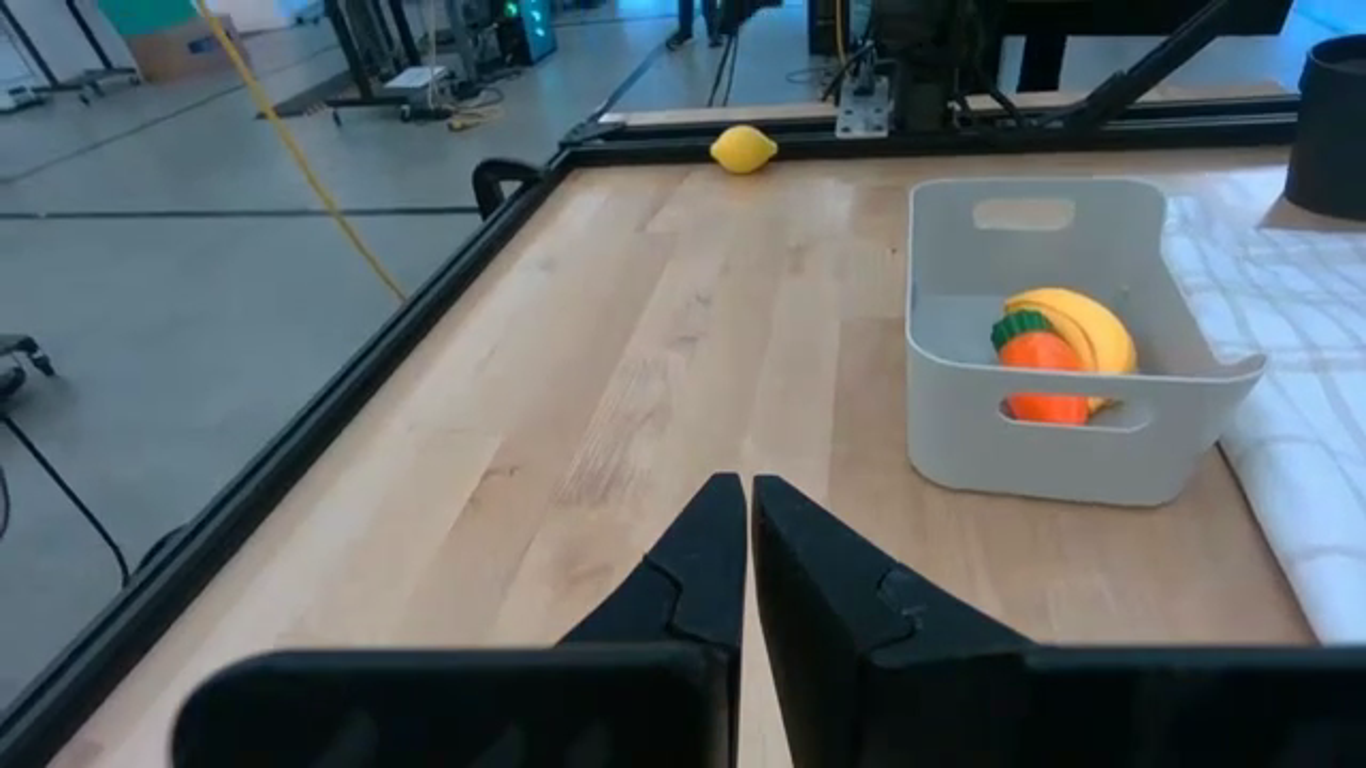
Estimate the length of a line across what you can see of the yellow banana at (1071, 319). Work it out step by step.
True size ≈ 6.8 cm
Edges: (1030, 290), (1134, 365)
Apparent size = sqrt((1134 - 1030)^2 + (365 - 290)^2) = 128 px
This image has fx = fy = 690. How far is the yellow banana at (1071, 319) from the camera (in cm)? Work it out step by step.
Depth = focal length * true size / apparent size = 690 * 6.8 / 128 = 36.7 cm
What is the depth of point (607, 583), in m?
0.33
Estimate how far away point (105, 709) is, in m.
0.30
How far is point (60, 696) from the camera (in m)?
0.29
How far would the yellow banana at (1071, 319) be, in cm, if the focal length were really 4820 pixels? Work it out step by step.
Depth = focal length * true size / apparent size = 4820 * 6.8 / 128 = 256.1 cm
